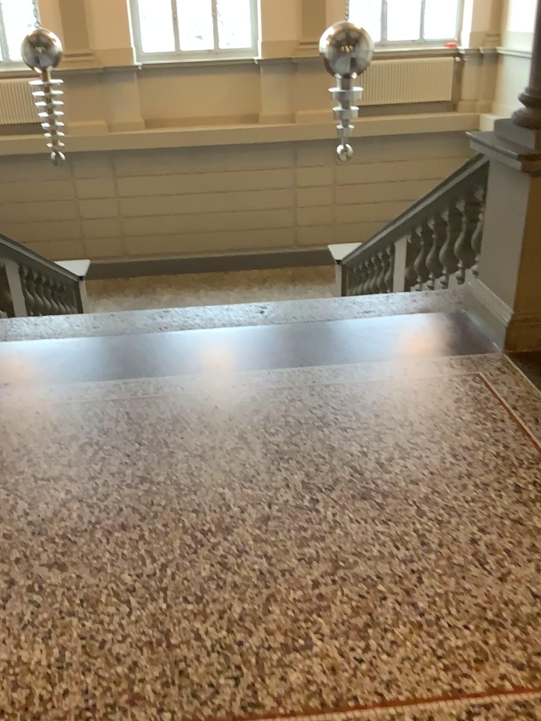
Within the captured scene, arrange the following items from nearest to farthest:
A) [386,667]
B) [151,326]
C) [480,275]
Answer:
[386,667] → [151,326] → [480,275]

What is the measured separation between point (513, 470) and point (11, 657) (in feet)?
5.61

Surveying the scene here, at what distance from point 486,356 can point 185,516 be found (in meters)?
1.75

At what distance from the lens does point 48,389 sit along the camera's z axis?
3175 mm

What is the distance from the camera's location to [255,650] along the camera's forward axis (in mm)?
1824

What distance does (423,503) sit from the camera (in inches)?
93.0

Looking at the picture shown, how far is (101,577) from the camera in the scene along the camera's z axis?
6.84ft

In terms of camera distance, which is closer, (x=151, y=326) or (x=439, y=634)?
(x=439, y=634)

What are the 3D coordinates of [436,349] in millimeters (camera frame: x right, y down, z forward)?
(802, -53, 3451)

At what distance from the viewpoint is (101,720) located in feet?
5.42

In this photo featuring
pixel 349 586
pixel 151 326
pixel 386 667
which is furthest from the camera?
pixel 151 326

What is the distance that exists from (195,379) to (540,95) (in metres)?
1.94

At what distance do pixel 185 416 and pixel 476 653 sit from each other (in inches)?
59.5

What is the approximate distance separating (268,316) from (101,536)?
1.93m

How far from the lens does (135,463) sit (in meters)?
2.62

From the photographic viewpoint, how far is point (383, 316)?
385cm

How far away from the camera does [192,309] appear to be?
4060mm

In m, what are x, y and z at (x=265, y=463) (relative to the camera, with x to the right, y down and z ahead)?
(-0.02, 0.38, 2.60)

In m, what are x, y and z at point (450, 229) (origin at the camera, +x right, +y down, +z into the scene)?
(1.19, -0.87, 4.73)

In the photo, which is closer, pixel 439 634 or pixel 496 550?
pixel 439 634

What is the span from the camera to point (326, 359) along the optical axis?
3388mm

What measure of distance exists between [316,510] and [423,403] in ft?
2.83

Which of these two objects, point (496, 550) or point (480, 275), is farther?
point (480, 275)
